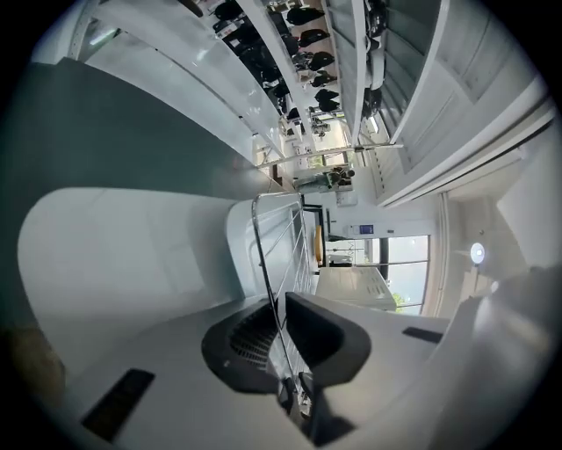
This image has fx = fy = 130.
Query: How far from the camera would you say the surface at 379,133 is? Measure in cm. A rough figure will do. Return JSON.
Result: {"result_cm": 265}
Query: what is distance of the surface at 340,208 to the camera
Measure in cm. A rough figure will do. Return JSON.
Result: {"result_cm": 396}
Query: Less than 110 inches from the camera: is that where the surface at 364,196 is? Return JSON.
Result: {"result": false}
